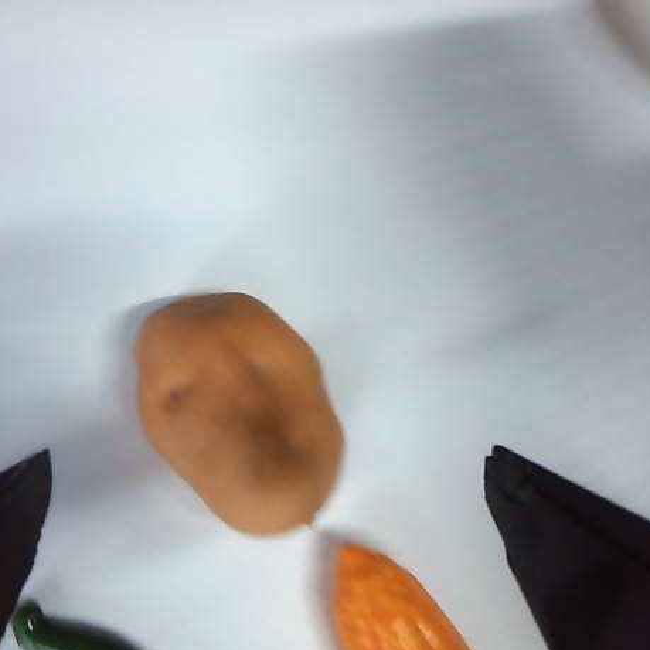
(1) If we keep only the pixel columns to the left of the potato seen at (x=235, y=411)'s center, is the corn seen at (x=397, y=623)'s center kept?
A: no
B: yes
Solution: A
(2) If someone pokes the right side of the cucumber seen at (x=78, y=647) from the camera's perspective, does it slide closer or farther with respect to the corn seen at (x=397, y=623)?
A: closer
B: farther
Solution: B
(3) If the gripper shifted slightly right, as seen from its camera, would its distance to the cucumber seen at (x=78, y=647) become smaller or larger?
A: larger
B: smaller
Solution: A
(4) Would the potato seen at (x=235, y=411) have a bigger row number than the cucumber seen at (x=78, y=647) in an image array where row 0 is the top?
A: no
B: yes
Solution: A
